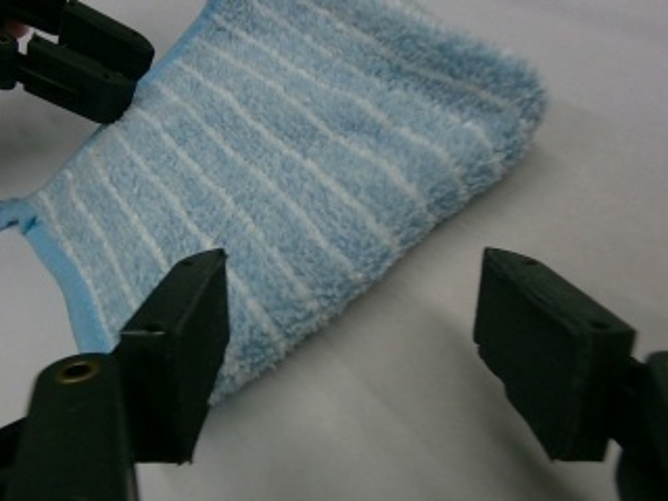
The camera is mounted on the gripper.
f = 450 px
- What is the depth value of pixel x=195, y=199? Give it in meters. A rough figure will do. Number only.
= 0.18
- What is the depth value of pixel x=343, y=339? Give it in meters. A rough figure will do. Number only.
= 0.14
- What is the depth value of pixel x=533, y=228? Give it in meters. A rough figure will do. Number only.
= 0.14
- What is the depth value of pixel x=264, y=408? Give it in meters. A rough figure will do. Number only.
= 0.13
